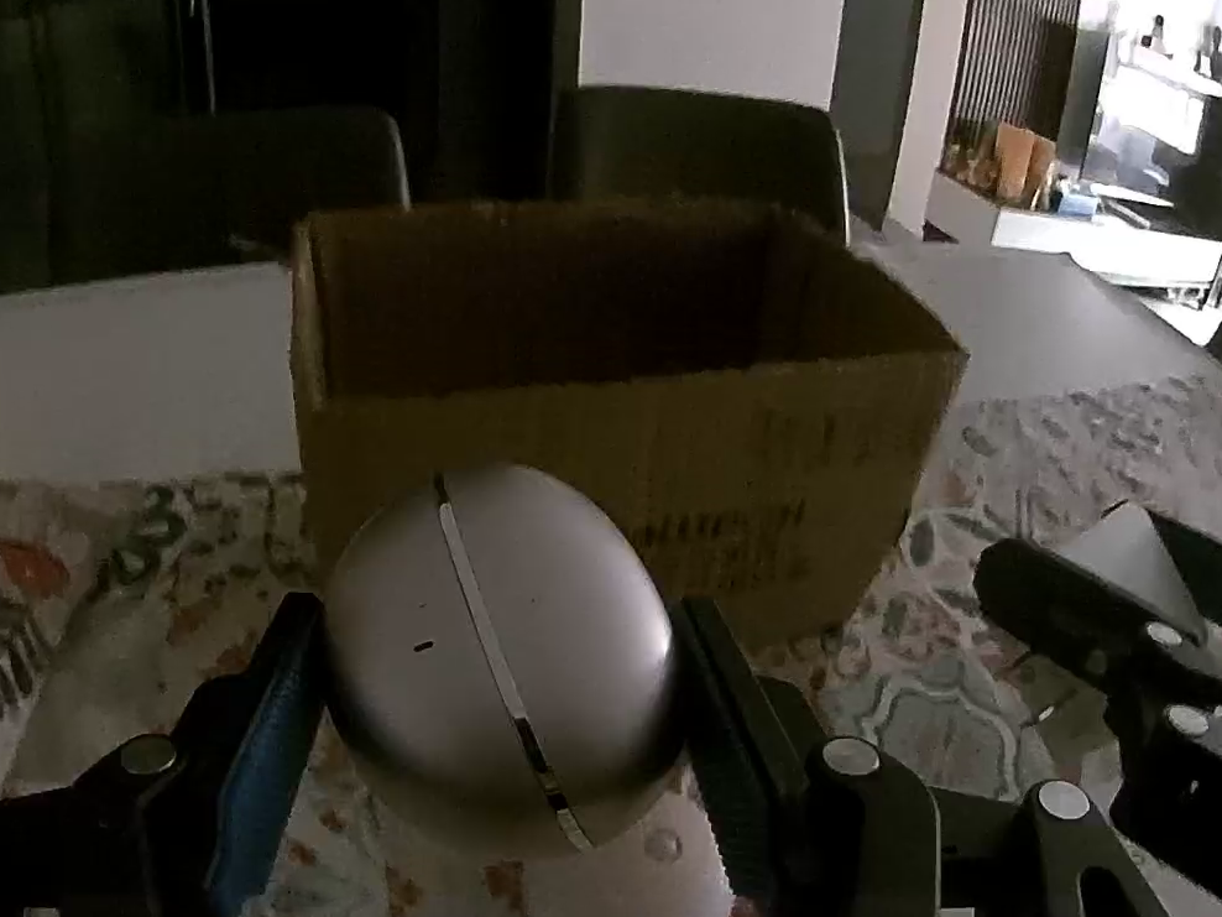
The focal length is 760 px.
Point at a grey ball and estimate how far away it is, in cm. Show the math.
Location: (495, 619)
Opposite edges: (332, 671), (671, 651)
Apparent size = √((671 - 332)² + (671 - 651)²) = 340 px
True size ≈ 4.7 cm
Distance from the camera = focal length · true size / apparent size = 760 · 4.7 / 340 = 10.5 cm
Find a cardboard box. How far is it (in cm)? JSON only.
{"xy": [729, 379], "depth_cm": 21.3}
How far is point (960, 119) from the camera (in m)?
2.319
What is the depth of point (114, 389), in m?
0.471
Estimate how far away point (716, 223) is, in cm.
34.3
